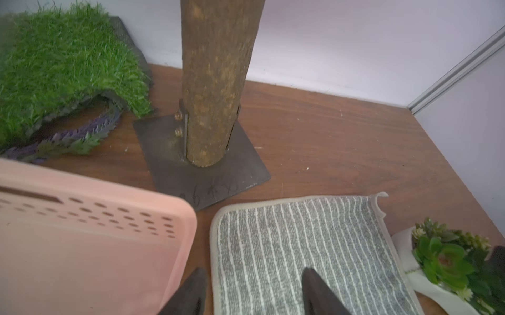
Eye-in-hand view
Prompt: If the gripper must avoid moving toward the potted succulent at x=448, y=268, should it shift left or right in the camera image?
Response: left

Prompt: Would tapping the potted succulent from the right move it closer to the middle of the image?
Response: yes

